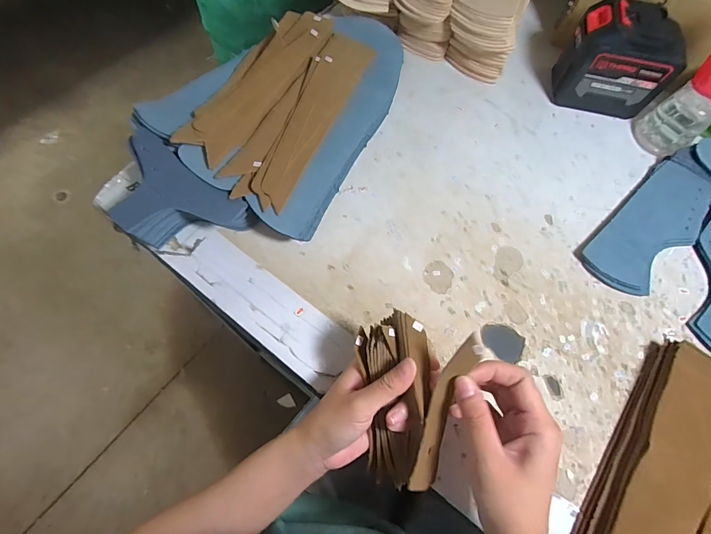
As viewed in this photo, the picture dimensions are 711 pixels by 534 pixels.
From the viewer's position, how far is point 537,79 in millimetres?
516

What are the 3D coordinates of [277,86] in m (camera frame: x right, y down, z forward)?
(-0.086, -0.200, 0.429)

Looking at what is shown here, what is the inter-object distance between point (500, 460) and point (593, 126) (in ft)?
1.46

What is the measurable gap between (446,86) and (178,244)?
38.4cm

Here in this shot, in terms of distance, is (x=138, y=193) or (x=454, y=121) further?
(x=454, y=121)

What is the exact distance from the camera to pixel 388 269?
402 millimetres

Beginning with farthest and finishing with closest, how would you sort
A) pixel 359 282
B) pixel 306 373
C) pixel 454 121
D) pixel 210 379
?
pixel 210 379 > pixel 454 121 > pixel 359 282 > pixel 306 373

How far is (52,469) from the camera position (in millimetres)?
1062

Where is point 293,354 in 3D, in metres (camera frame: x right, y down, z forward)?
(-0.057, 0.080, 0.363)

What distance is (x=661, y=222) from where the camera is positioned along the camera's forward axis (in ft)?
1.42

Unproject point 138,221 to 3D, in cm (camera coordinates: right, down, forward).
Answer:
(-20.3, -4.3, 36.9)

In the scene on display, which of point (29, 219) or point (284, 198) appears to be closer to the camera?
point (284, 198)

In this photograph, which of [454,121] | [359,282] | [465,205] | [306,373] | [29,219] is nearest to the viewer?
[306,373]

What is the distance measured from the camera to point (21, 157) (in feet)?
4.67

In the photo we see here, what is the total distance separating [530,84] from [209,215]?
0.44m

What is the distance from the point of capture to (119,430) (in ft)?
3.67

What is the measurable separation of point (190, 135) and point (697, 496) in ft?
1.77

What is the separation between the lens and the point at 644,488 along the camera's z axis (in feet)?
1.01

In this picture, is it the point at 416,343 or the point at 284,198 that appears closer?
the point at 416,343

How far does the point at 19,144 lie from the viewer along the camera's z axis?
4.732 ft

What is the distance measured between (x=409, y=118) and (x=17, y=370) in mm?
1361

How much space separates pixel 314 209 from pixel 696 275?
0.42m

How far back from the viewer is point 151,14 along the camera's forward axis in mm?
1757
